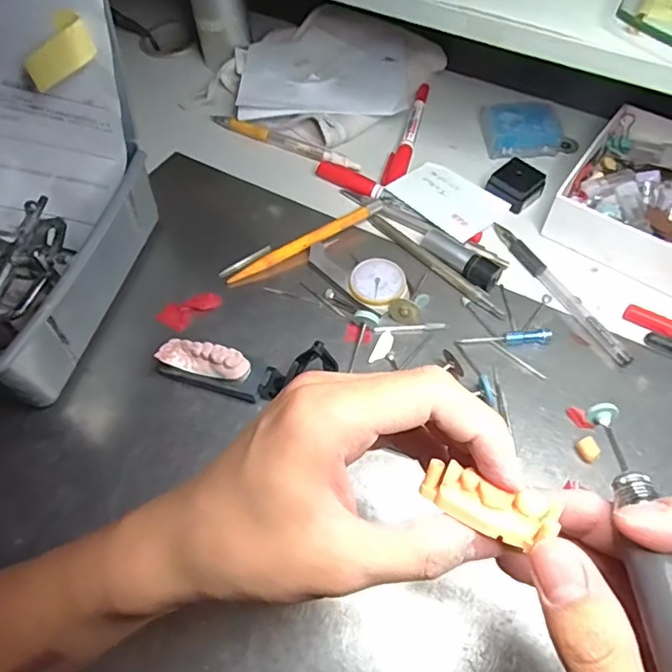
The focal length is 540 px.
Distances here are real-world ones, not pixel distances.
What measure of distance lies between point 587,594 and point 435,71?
0.469 m

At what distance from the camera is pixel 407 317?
0.353m

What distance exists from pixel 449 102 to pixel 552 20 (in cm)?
17.9

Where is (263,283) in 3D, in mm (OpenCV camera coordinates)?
(-51, -38, 384)

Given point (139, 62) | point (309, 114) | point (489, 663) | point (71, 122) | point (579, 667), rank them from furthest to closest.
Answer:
1. point (139, 62)
2. point (309, 114)
3. point (71, 122)
4. point (489, 663)
5. point (579, 667)

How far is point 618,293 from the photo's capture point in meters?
0.373

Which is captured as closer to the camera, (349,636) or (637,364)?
(349,636)

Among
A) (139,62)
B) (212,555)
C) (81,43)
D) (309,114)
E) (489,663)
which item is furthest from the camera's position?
(139,62)

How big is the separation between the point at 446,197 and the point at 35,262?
0.284 metres

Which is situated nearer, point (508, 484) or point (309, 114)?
point (508, 484)

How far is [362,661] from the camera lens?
258 mm

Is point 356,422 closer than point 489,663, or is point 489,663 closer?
point 356,422

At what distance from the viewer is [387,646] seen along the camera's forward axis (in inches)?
10.35

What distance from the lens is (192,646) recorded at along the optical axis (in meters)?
0.263

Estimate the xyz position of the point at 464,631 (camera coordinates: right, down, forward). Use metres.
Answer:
(0.062, 0.144, 0.263)

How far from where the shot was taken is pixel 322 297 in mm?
371

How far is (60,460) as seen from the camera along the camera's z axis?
0.315 metres

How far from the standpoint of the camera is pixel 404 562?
0.566 ft

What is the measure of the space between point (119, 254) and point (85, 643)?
239mm

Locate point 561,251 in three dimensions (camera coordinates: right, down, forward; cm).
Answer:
(16.5, -6.2, 39.5)

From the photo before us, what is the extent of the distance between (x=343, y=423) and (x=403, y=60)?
0.425 m

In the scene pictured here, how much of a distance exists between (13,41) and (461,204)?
31.5 centimetres

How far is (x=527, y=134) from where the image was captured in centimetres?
43.5
